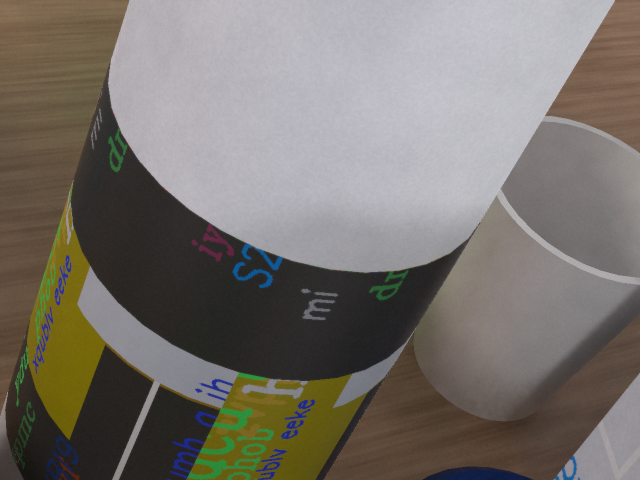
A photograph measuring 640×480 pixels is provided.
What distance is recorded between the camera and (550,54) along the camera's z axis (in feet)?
0.790

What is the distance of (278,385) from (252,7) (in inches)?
3.63

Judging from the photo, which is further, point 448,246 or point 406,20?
point 448,246

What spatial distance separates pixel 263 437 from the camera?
12.02 inches

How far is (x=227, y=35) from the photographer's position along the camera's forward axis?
24.0 centimetres

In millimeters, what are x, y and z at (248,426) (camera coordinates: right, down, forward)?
(-16, 42, 301)

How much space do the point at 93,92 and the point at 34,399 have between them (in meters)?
0.214

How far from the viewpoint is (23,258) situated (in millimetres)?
450

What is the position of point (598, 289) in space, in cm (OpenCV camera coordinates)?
(8.5, 1.5, 41.2)

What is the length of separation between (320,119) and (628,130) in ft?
1.384

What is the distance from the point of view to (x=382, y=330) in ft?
0.952

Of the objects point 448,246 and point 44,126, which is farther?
point 44,126

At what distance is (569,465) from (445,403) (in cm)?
25.5

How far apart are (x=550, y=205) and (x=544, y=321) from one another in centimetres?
6.5

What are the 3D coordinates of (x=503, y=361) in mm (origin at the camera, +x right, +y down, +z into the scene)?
(61, 40, 448)

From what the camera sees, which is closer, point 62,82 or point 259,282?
point 259,282

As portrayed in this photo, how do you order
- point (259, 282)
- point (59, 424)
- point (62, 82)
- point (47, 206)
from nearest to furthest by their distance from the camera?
point (259, 282), point (59, 424), point (47, 206), point (62, 82)

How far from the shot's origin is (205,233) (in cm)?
26.5

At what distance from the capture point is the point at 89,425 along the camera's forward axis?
0.315m

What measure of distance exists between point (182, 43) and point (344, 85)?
0.111ft

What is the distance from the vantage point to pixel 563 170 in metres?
0.471

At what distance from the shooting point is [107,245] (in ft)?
0.938

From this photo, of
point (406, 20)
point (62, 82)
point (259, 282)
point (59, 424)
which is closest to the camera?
point (406, 20)
